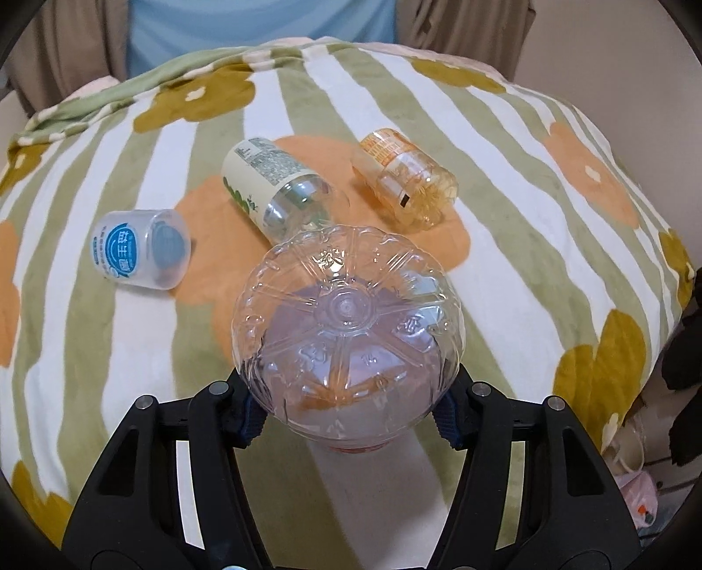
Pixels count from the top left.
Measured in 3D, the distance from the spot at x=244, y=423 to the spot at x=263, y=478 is 8.6 cm.
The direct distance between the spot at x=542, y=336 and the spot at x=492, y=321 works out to 5.3 cm.
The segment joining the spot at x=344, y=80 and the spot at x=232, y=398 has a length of 54.1 cm.
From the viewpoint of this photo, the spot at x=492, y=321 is 19.2 cm away.
